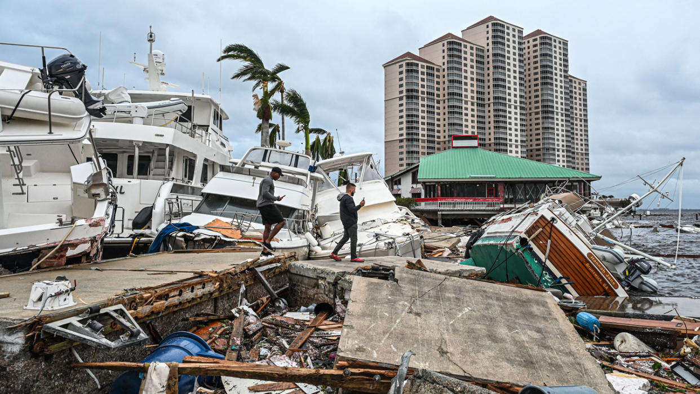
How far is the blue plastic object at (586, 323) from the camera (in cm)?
531.6
